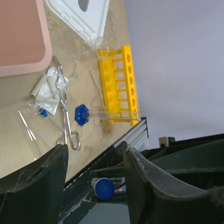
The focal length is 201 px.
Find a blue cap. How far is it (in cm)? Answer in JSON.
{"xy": [104, 188], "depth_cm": 13.5}
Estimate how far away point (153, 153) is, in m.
0.20
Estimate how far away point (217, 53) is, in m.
0.65
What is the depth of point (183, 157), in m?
0.15
